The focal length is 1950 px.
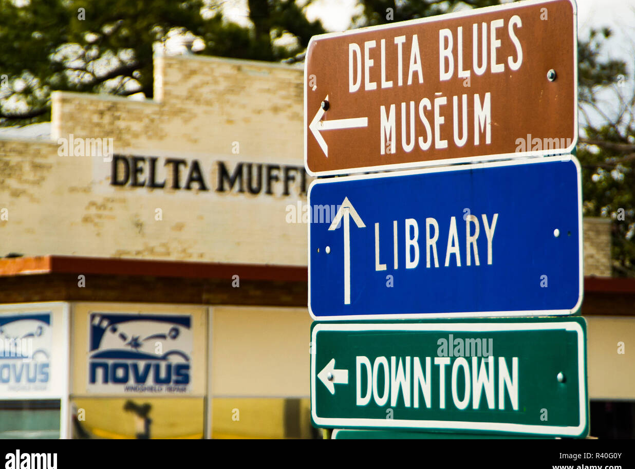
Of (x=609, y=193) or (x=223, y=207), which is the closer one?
(x=223, y=207)

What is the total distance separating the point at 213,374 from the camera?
23.8 m

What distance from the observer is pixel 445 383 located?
22.6 feet

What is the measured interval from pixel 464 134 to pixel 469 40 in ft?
1.24

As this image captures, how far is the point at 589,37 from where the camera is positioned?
50.9 meters

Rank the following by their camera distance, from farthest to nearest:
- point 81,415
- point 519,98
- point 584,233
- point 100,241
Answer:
point 584,233, point 100,241, point 81,415, point 519,98

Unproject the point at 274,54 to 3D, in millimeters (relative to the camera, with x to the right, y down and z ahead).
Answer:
(-1098, -4604, 49914)

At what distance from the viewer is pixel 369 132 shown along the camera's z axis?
766 centimetres

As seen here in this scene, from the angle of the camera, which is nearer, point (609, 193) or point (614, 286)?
point (614, 286)

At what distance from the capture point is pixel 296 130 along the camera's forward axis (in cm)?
3378

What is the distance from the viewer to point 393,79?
24.9ft

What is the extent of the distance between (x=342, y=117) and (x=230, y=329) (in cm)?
1645

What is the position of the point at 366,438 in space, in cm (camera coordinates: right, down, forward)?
(18, 75, 715)

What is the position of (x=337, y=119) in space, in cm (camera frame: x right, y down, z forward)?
(8, -46, 782)

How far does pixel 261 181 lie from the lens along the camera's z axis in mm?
32969

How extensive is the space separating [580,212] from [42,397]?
16.9 meters

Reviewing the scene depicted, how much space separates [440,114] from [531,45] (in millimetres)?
567

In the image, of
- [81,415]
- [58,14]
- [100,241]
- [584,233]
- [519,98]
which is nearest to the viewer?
[519,98]

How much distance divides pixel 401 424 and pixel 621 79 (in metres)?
39.4

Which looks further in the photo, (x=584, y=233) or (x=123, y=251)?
(x=584, y=233)

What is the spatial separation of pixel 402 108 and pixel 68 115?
77.5 feet

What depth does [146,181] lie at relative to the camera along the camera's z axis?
3132 centimetres

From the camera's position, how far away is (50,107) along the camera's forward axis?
53618 millimetres
